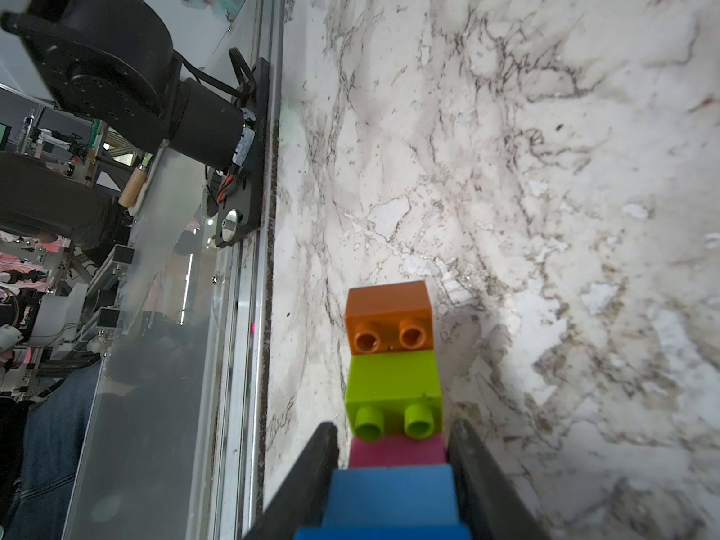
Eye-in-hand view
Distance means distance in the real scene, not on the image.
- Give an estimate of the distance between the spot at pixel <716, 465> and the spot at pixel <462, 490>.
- The distance from the spot at pixel <716, 465> to the spot at pixel <462, 490> is 6.6 cm.
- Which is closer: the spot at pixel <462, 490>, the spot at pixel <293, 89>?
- Between the spot at pixel <462, 490> and the spot at pixel <293, 89>, the lens is nearest to the spot at pixel <462, 490>.
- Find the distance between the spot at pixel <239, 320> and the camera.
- The z-distance from the camera to the spot at pixel <239, 320> is 26.9 cm.
